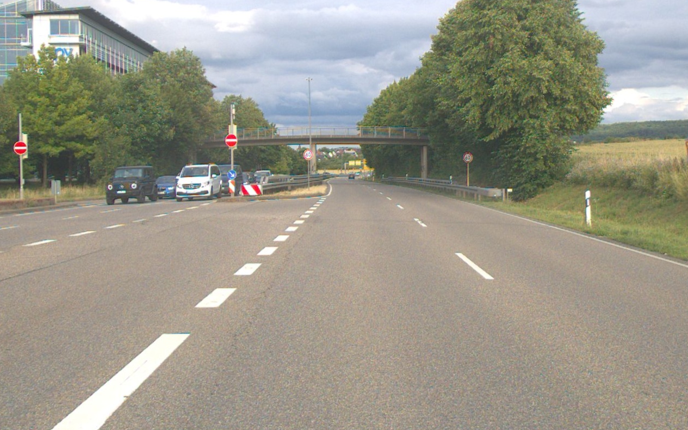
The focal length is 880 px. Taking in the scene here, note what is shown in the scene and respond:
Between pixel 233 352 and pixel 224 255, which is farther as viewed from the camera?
pixel 224 255

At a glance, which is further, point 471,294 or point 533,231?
point 533,231

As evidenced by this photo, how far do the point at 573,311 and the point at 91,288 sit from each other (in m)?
6.08

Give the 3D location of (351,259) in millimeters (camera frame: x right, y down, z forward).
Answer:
(134, 729, 15094)

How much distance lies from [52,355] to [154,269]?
6.41m

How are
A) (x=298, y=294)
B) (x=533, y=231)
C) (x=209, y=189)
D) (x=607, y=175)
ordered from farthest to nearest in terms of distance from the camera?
(x=209, y=189) > (x=607, y=175) > (x=533, y=231) > (x=298, y=294)

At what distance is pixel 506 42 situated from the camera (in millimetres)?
46355

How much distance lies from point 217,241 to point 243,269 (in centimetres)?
539

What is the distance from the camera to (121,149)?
79456mm

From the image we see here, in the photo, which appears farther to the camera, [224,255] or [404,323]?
[224,255]

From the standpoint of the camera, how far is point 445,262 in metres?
14.8

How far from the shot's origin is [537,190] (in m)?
47.4

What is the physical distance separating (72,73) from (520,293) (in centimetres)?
7526

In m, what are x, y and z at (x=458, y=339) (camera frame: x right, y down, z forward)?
(1.04, 1.08, 8.00)

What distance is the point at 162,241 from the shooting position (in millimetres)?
19326

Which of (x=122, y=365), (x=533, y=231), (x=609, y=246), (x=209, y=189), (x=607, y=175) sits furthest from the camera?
(x=209, y=189)

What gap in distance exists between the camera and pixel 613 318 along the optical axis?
9.31 meters

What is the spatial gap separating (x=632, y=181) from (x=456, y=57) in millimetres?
16184

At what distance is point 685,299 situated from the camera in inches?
417

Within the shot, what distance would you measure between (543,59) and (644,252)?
3247 cm

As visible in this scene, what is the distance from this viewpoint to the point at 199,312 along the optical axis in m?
9.60

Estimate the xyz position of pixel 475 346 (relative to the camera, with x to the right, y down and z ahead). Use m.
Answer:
(1.16, 1.10, 7.75)

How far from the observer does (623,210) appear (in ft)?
105
